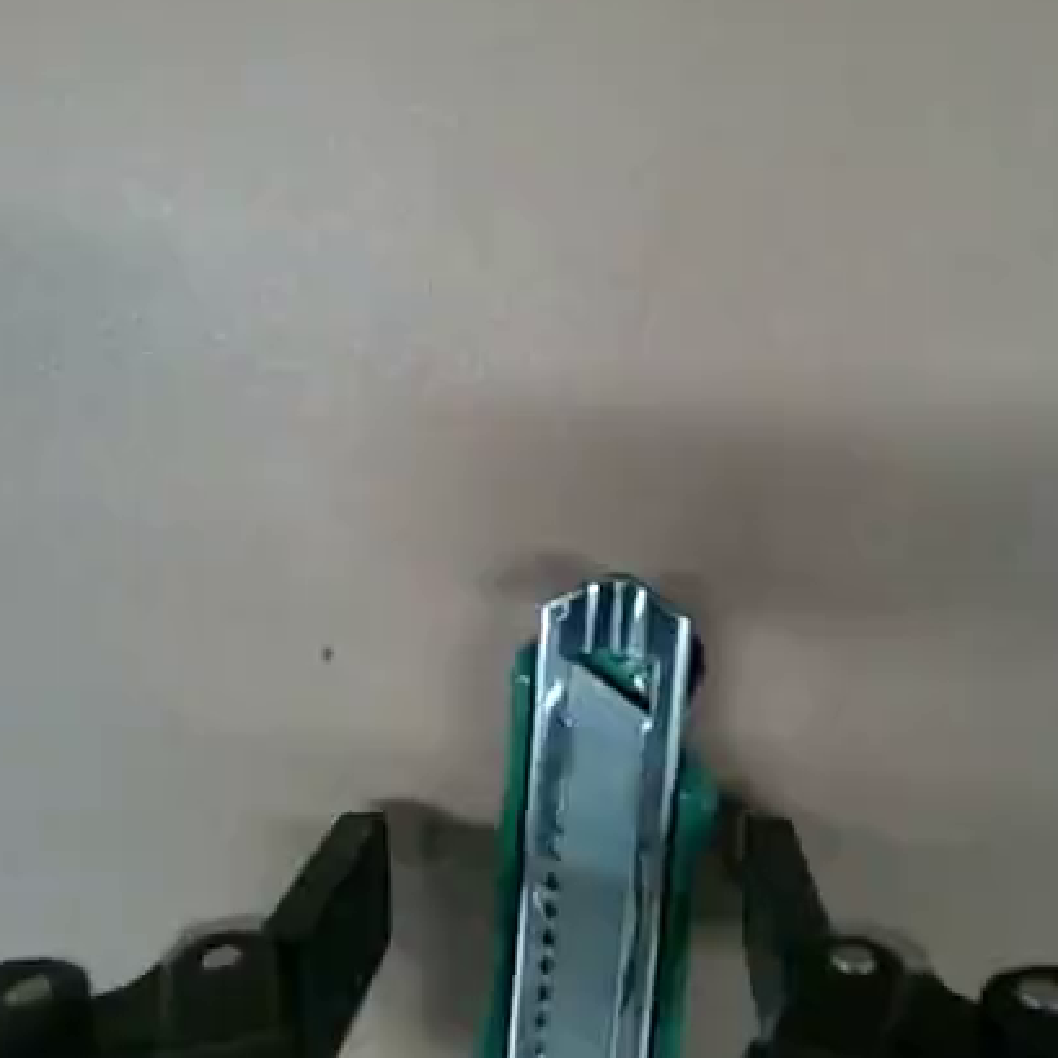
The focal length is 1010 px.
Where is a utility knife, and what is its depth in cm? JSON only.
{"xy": [596, 873], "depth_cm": 14.1}
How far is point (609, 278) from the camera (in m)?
0.146
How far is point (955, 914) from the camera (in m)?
0.155
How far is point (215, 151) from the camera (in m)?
0.147
